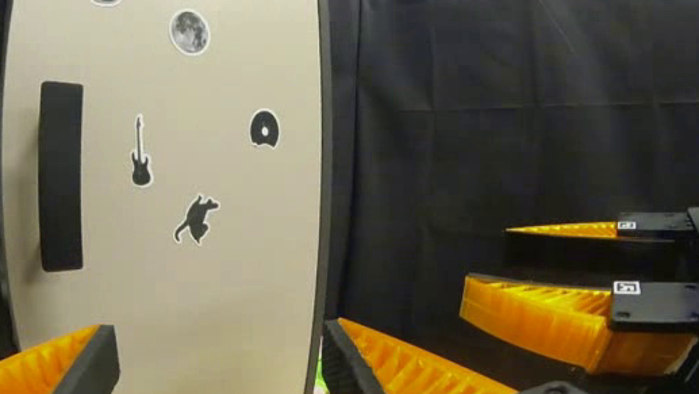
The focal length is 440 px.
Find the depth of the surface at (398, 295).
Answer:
123 cm
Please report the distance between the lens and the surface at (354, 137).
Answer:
129 cm
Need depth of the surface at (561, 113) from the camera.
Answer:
98 cm
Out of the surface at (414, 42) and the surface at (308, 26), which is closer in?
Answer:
the surface at (308, 26)
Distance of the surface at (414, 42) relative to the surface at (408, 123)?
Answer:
27 cm
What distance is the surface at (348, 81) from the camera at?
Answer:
124 cm
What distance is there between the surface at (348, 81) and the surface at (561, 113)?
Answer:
62 cm
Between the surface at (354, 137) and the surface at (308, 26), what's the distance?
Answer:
79 cm
